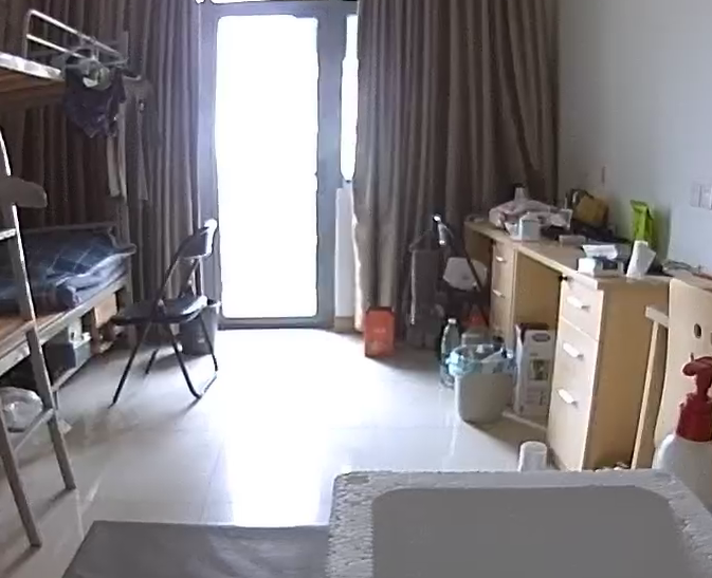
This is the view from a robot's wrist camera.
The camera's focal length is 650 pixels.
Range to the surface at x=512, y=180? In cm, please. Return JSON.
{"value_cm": 382.0}
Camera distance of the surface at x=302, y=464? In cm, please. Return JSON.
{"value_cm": 227.4}
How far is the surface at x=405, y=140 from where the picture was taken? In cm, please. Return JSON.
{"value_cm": 374.1}
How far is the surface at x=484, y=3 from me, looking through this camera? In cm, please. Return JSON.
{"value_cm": 362.0}
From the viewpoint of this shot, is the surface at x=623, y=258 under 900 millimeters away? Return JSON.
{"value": false}
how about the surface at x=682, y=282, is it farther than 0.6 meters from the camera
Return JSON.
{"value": true}
